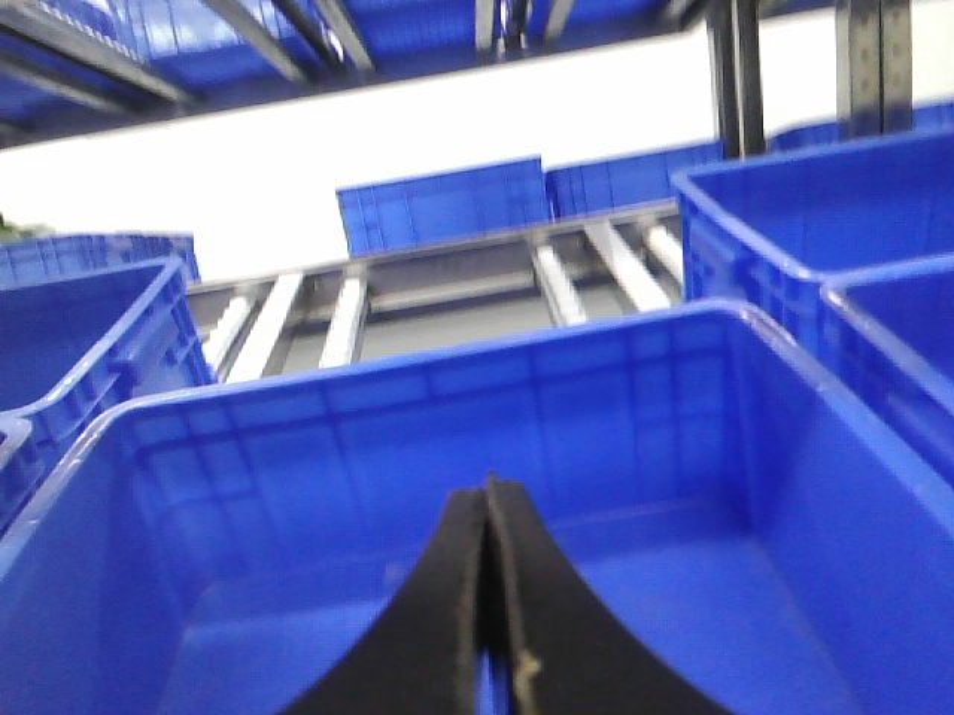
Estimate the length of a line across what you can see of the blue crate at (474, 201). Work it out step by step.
Actual span ≈ 42.3 cm
Opposite edges: (345, 224), (545, 191)
Span in the image = √((545 − 345)² + (224 − 191)²) = 203 px
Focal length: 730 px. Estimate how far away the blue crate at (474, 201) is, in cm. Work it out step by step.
Distance from the camera = focal length × actual span / span in the image = 730 × 42.3 / 203 = 152.1 cm
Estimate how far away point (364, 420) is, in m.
0.49
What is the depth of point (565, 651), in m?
0.07
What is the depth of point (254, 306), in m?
1.14
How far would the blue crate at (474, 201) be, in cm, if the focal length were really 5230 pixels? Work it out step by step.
Distance from the camera = focal length × actual span / span in the image = 5230 × 42.3 / 203 = 1089.8 cm
